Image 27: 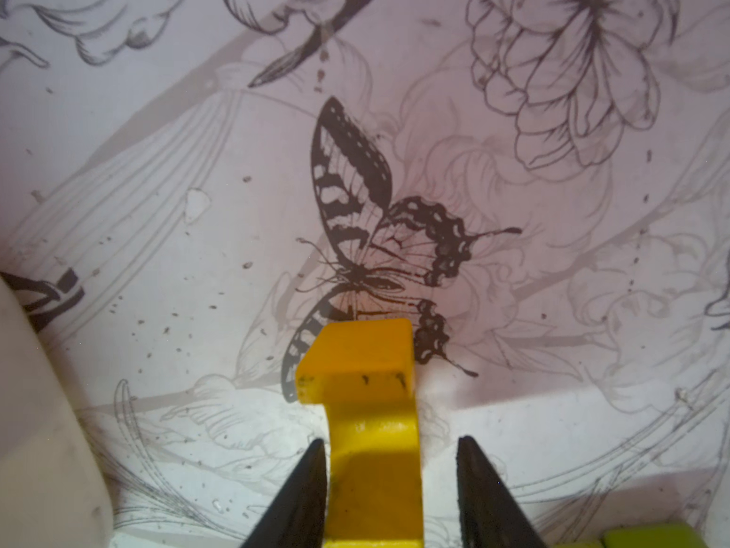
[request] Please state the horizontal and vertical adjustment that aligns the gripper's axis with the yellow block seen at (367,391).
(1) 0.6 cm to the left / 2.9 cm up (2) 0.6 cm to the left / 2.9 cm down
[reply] (1)
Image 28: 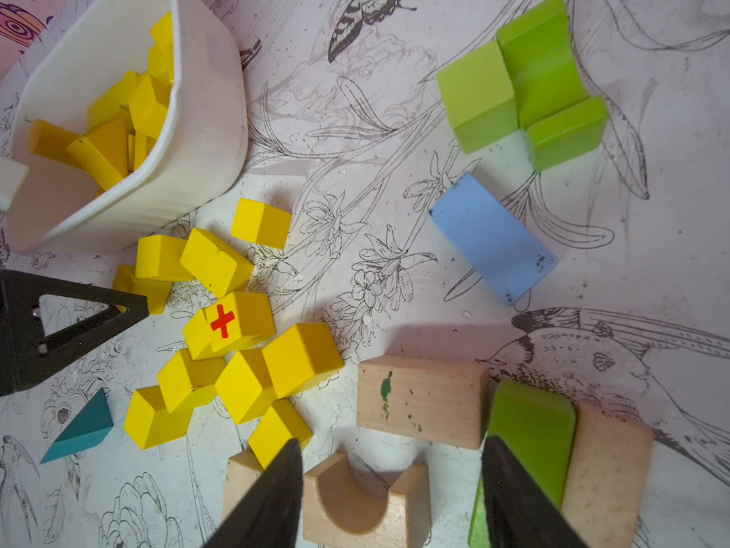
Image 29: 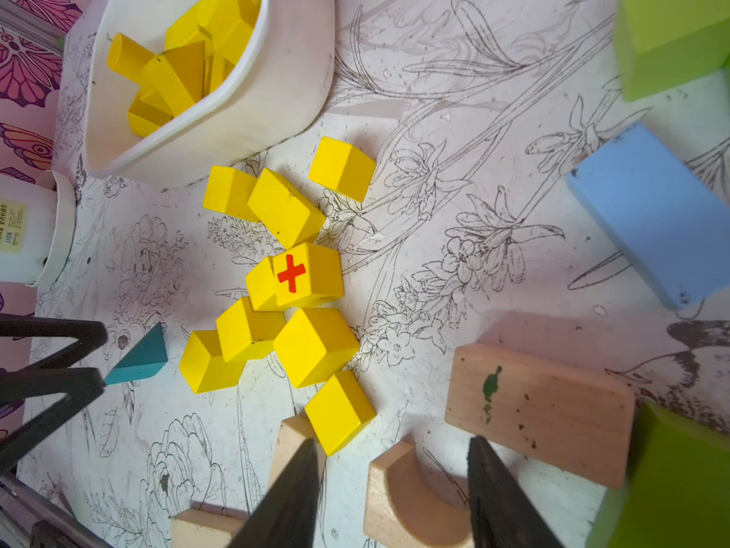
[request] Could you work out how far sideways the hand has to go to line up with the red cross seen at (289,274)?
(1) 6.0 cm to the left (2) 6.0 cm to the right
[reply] (1)
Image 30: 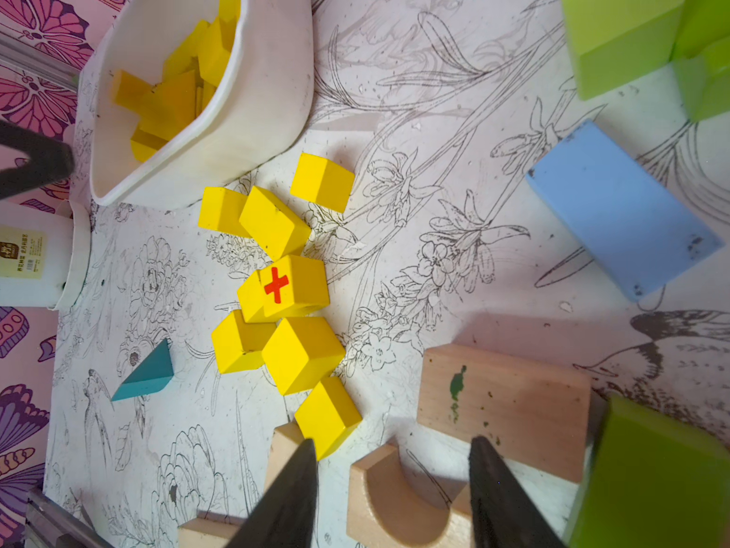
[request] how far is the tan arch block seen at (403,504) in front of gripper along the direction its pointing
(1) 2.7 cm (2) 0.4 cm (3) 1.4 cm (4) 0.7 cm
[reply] (1)
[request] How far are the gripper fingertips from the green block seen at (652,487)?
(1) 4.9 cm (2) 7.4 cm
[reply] (2)
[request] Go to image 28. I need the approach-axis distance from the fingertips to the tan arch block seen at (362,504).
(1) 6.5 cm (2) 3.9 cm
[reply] (2)
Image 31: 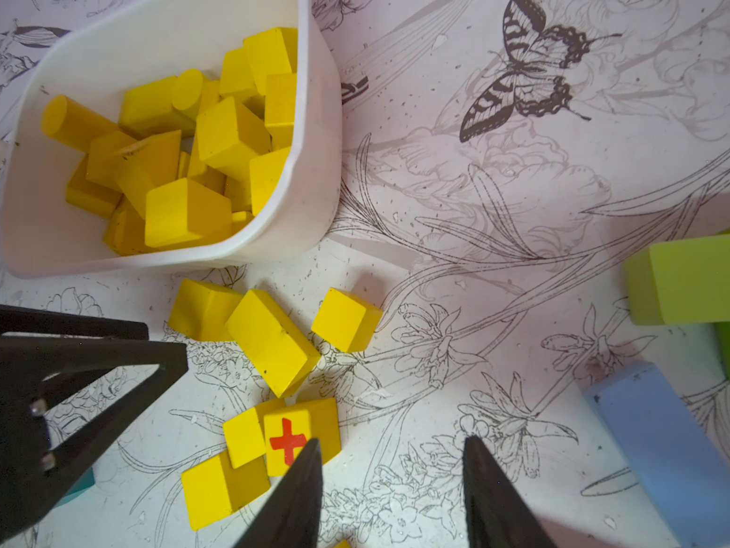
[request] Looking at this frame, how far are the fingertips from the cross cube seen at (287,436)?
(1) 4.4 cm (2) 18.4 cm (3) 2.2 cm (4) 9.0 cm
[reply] (4)
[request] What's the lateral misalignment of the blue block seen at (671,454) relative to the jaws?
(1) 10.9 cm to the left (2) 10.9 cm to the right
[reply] (2)
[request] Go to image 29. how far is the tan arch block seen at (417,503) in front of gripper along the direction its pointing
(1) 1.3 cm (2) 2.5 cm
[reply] (2)
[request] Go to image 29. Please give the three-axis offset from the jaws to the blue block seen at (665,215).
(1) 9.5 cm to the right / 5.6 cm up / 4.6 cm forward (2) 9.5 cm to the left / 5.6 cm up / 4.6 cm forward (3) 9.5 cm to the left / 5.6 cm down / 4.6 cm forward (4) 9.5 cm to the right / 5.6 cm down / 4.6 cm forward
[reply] (1)
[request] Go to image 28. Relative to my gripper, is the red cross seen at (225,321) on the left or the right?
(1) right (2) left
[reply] (2)
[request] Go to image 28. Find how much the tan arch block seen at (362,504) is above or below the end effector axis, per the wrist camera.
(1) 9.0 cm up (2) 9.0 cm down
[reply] (2)
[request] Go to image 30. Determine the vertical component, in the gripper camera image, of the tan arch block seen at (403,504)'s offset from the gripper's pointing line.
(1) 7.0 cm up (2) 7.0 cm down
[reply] (2)
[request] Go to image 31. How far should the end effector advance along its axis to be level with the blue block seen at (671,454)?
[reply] 2.1 cm.
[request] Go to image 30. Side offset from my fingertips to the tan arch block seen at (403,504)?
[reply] 0.5 cm to the right.
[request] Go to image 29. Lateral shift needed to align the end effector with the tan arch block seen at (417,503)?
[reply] 1.1 cm to the right.
